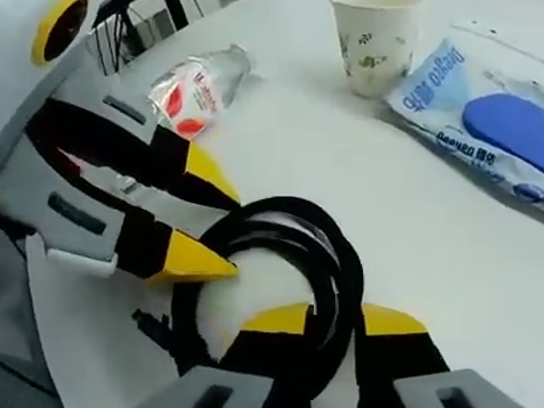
- Which lies at a shorter distance from the camera: point x=456, y=9 or point x=450, y=116?
- point x=450, y=116
- Of point x=341, y=298 and point x=169, y=302, which has the smaller depth?
- point x=341, y=298
- From where this photo was taken, how far away is point x=275, y=200?
- 16.8 centimetres
- Depth to point x=188, y=165, please.
- 14.5 centimetres
- How much distance lies between point x=531, y=267 and point x=341, y=298, point to point?
- 10.7 centimetres
- Could you estimate how far point x=531, y=267 is from the camera?
- 10.0 centimetres
